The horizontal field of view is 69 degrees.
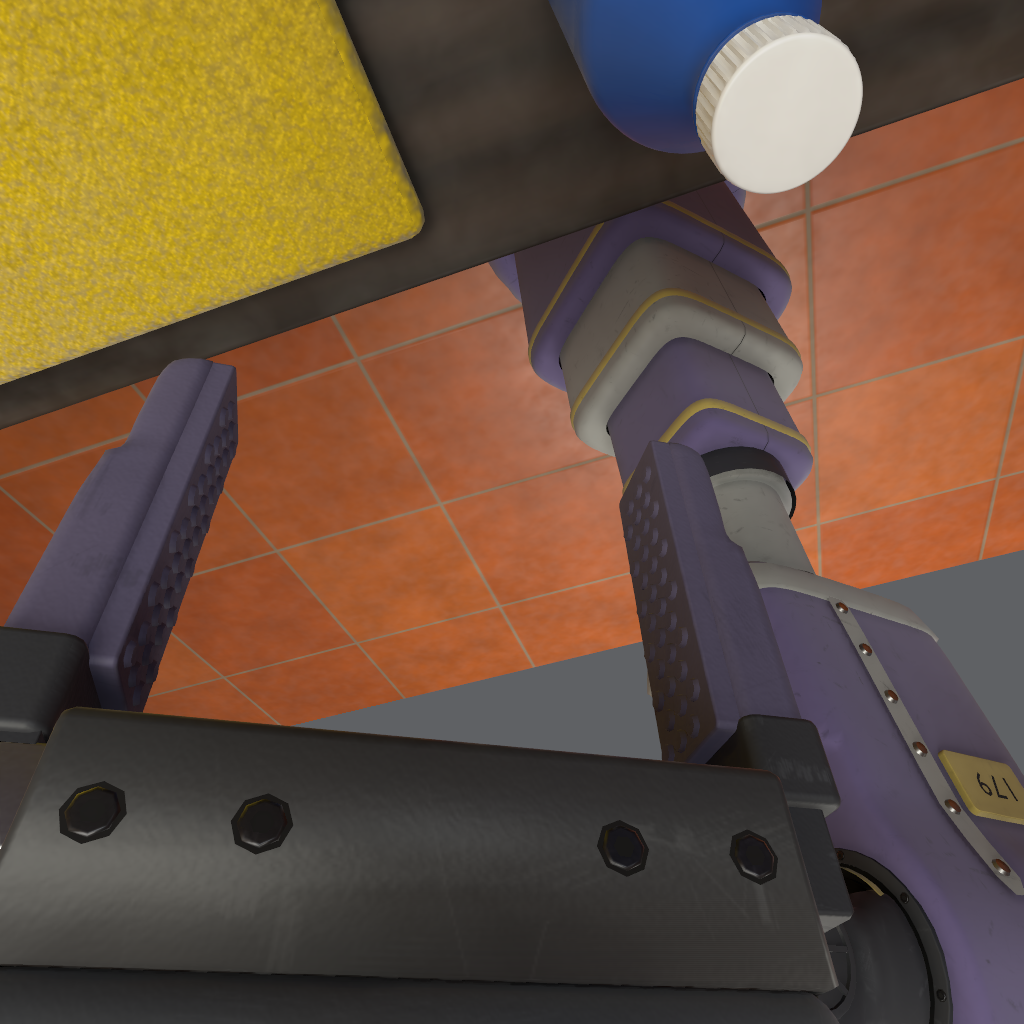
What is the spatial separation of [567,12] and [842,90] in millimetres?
126

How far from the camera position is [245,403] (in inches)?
61.73

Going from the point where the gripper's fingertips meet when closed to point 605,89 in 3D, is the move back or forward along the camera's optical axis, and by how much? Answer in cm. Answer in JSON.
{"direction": "forward", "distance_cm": 10.6}

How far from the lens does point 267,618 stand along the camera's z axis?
6.888 ft

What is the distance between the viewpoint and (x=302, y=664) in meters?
2.27

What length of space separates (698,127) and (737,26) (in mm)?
23

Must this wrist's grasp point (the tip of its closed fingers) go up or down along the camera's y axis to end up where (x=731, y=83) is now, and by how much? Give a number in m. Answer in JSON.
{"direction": "up", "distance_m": 0.086}

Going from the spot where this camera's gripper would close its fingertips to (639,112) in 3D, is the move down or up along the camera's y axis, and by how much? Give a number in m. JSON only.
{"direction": "up", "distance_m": 0.110}

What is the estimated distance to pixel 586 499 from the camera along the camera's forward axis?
185.0 centimetres

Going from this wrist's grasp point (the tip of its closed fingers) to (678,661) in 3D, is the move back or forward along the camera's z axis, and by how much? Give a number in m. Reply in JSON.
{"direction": "back", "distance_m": 0.025}

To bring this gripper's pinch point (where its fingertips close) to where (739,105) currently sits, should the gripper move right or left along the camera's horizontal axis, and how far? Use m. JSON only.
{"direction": "right", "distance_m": 0.065}

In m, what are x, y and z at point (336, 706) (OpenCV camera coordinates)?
(-0.582, 0.645, 2.465)

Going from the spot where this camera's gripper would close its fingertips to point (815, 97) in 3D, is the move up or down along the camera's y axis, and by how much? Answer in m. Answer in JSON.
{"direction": "up", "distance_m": 0.084}

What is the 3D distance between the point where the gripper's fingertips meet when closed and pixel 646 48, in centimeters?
15.1

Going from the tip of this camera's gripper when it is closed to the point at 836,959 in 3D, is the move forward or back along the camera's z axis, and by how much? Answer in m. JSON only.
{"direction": "forward", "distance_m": 0.190}

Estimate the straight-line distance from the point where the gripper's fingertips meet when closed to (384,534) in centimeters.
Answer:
178.7

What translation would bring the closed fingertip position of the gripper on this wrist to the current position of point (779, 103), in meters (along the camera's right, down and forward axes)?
(0.074, -0.083, 0.045)

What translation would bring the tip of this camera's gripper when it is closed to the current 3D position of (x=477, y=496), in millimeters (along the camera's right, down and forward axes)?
(-73, -25, 1685)

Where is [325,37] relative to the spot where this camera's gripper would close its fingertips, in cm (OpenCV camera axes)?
(-7.9, -21.7, 23.0)

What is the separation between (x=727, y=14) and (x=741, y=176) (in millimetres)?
44
